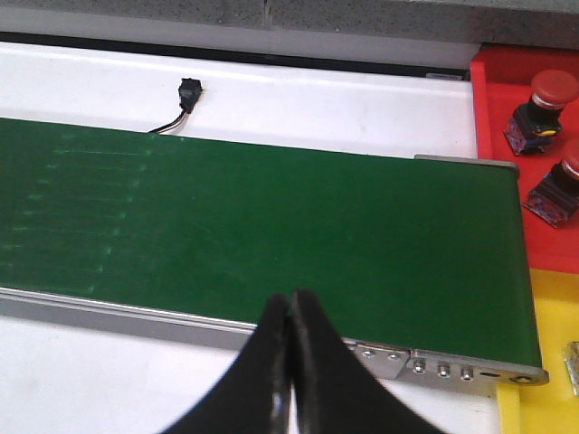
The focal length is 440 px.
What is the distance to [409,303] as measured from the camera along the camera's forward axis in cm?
28.9

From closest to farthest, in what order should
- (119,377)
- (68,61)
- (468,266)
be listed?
(468,266), (119,377), (68,61)

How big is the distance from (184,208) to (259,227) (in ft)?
0.196

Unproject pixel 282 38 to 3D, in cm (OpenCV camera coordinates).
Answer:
(-0.5, -18.6, 49.6)

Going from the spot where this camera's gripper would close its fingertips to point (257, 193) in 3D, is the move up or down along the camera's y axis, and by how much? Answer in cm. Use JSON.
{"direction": "up", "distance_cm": 4.2}

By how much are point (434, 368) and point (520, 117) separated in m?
0.261

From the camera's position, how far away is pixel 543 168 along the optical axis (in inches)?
16.81

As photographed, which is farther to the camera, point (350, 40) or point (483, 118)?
point (350, 40)

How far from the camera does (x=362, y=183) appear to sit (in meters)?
0.339

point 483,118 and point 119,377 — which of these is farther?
point 483,118

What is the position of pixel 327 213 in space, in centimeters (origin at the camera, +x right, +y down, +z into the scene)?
(3.0, 0.5, 32.7)

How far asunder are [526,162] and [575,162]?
9.5 centimetres

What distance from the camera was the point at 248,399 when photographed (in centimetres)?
6.8

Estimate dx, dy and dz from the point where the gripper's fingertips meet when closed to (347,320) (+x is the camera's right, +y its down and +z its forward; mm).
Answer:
(36, 41, 167)

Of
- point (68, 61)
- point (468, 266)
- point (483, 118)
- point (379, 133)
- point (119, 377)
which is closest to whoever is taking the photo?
point (468, 266)

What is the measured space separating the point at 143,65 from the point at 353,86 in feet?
0.811

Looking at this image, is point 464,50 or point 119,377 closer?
point 119,377

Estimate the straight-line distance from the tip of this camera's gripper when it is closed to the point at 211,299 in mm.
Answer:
189

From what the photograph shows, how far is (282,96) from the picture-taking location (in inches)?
19.39

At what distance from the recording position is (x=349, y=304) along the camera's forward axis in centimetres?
29.0

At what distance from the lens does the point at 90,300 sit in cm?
30.0

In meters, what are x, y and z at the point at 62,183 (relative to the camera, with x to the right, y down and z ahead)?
(-0.175, -0.018, 0.352)

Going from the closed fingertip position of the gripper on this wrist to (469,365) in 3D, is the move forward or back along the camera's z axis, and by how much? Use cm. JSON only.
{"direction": "forward", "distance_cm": 15.0}

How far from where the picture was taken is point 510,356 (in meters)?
0.268

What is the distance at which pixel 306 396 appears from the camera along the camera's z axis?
0.238 ft

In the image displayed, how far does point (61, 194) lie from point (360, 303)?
0.240m

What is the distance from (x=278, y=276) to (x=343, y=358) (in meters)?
0.223
